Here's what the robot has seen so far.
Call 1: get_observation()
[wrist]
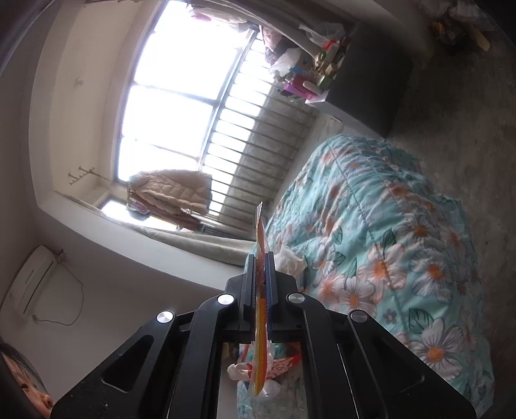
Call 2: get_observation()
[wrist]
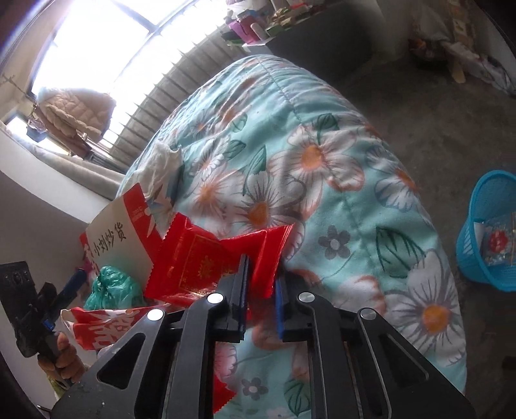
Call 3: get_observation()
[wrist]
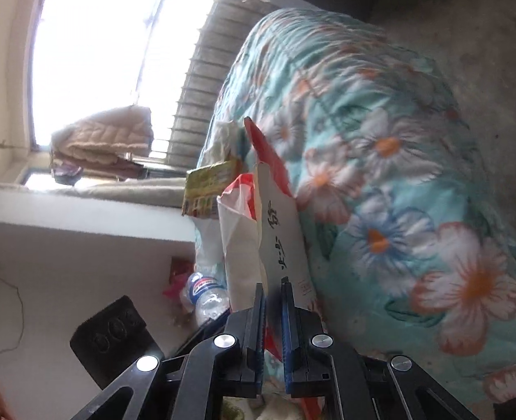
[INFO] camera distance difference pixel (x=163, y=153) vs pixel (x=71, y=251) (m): 1.33
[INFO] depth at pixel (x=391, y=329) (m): 0.10
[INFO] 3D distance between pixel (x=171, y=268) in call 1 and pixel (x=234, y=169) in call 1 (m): 1.46
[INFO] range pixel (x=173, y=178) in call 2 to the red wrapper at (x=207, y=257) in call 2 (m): 0.13
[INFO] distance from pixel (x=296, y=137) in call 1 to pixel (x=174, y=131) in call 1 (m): 1.51
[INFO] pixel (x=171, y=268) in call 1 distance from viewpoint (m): 1.37
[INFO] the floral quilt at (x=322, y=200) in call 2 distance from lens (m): 0.10
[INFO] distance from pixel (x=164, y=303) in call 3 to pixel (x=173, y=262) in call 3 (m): 0.37
